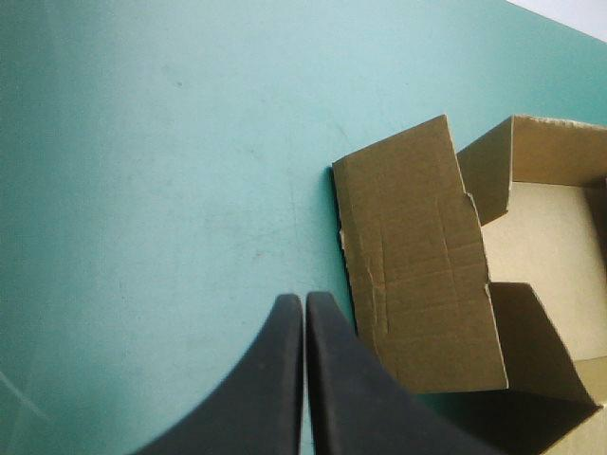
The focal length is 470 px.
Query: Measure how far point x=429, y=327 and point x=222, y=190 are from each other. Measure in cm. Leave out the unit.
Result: 17.2
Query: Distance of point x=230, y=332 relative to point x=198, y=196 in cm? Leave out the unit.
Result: 9.7
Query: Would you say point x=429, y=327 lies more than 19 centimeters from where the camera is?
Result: Yes.
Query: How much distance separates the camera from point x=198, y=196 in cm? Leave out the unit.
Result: 33.5
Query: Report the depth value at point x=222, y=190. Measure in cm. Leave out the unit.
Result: 34.6
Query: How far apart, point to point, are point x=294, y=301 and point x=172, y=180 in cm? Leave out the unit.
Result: 24.1
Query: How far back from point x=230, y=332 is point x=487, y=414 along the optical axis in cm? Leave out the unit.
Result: 6.3
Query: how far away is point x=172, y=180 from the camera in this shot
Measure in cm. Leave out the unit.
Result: 33.0
